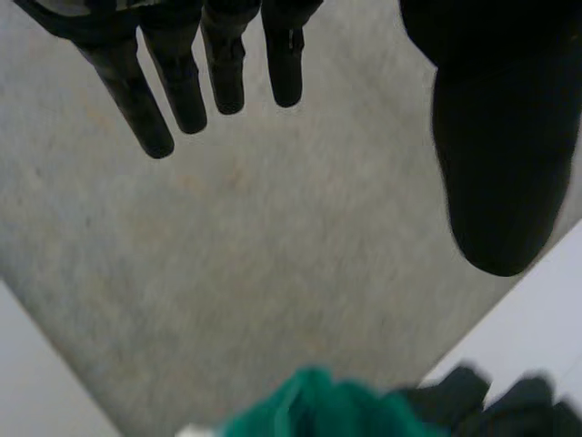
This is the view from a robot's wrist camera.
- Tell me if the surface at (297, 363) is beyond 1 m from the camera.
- nope
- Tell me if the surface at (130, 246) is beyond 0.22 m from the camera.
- yep
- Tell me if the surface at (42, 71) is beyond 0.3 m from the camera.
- yep
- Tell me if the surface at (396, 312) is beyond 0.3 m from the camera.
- yep
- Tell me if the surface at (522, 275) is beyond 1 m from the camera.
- nope
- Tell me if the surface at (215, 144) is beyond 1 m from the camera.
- nope
